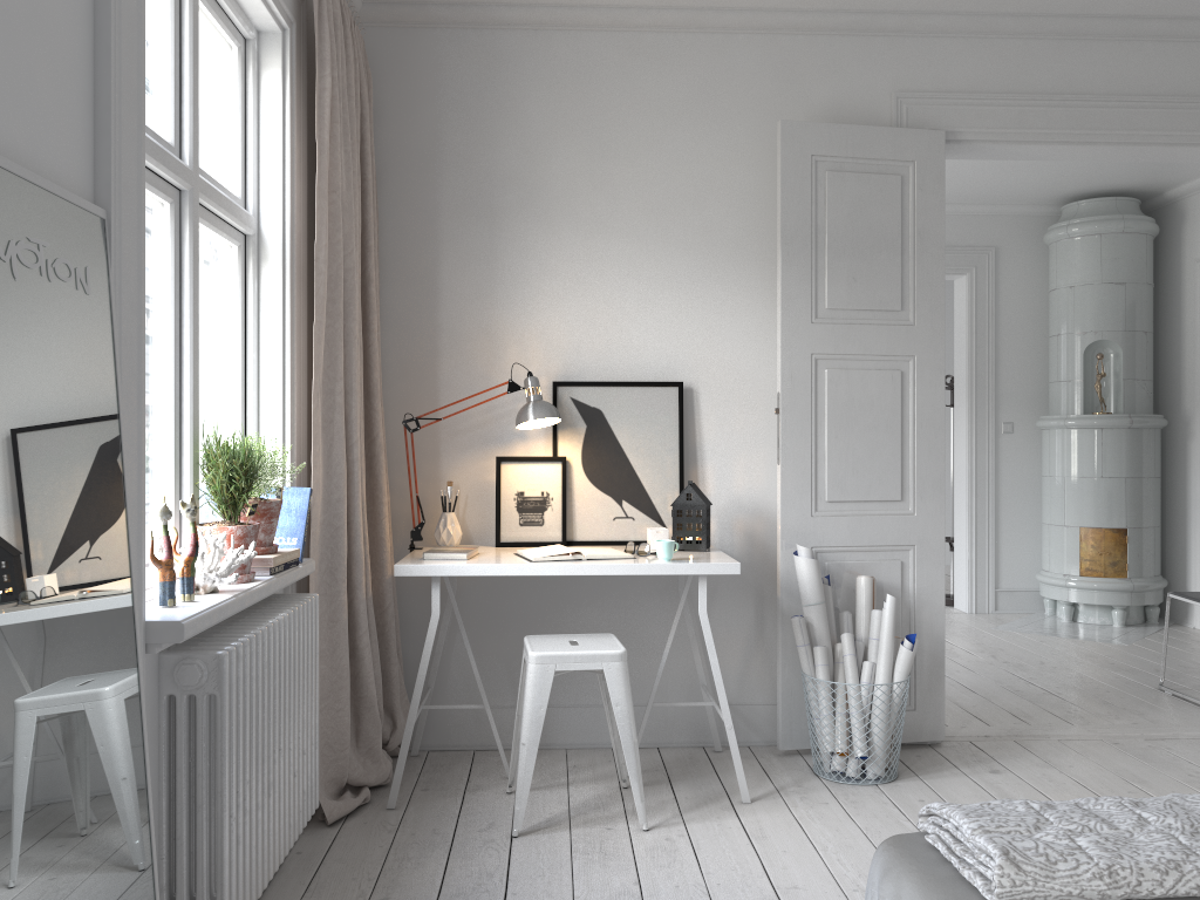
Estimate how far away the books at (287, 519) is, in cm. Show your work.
Edge pixels: (296, 486), (285, 551)
Physical size ≈ 18.5 cm
Apparent size = √((296 − 285)² + (551 − 486)²) = 66 px
Focal length ≈ 1040 px
Distance from the camera = focal length × physical size / apparent size = 1040 × 18.5 / 66 = 291.5 cm
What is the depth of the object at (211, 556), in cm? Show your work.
Edge pixels: (174, 556), (255, 555)
Physical size ≈ 18.1 cm
Apparent size = √((255 − 174)² + (556 − 555)²) = 81 px
Distance from the camera = focal length × physical size / apparent size = 1040 × 18.1 / 81 = 232.4 cm
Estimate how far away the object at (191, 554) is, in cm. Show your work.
Edge pixels: (185, 502), (185, 602)
Physical size ≈ 21.1 cm
Apparent size = 602 − 502 = 100 px
Distance from the camera = focal length × physical size / apparent size = 1040 × 21.1 / 100 = 219.4 cm
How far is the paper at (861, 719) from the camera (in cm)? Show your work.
Edge pixels: (864, 661), (867, 778)
Physical size ≈ 40.9 cm
Apparent size = √((867 − 864)² + (778 − 661)²) = 117 px
Distance from the camera = focal length × physical size / apparent size = 1040 × 40.9 / 117 = 363.6 cm
